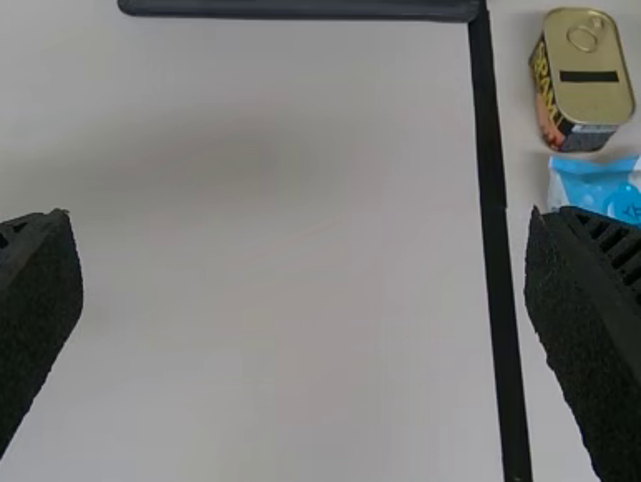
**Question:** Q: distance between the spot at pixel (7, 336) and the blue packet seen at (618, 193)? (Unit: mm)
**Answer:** about 399 mm

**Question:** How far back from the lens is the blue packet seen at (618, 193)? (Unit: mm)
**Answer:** about 411 mm

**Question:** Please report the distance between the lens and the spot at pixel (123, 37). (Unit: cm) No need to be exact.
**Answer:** about 53 cm

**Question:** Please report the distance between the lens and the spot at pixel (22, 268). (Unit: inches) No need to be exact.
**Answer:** about 4 in

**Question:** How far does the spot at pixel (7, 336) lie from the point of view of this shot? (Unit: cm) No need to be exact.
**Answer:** about 9 cm

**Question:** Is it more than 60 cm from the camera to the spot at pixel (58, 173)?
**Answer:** nope

